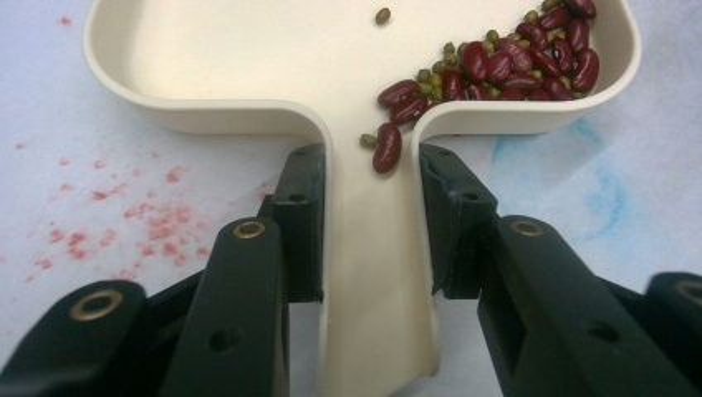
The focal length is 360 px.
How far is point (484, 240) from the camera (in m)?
0.071
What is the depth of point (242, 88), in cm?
11.8
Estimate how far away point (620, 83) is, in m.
0.096
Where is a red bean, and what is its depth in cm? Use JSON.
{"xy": [388, 149], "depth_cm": 10.4}
